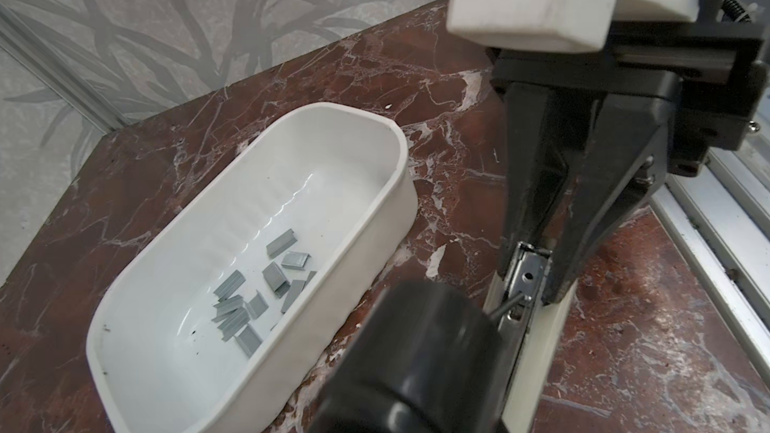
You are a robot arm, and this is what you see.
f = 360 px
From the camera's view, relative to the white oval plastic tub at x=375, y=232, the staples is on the left.
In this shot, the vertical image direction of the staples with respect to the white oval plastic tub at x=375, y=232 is down.
